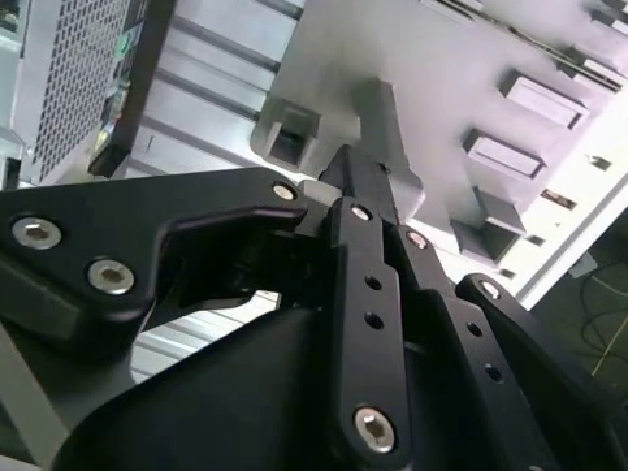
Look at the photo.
Q: distance camera the point at (x=189, y=133)
Tell me briefly.
A: That's 382 mm.
Q: distance camera the point at (x=51, y=392)
Tell me briefly.
A: That's 68 mm.
Q: distance camera the point at (x=206, y=394)
Tell me briefly.
A: That's 69 mm.
